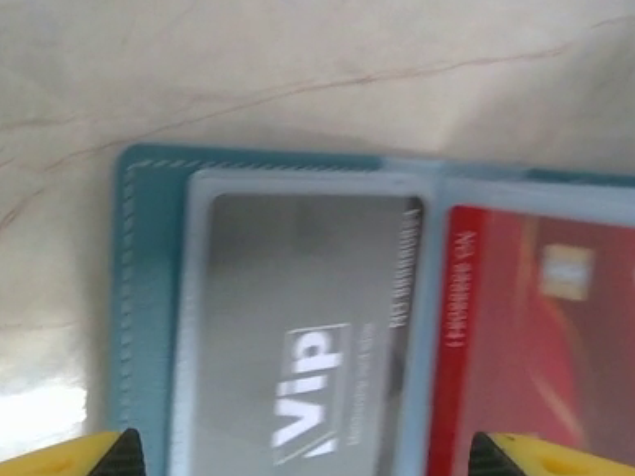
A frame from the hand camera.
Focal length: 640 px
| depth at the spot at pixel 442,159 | 15 centimeters. |
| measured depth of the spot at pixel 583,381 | 13 centimeters. |
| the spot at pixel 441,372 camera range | 15 centimeters. |
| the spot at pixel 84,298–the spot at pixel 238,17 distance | 6 centimeters. |
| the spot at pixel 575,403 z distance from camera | 14 centimeters. |
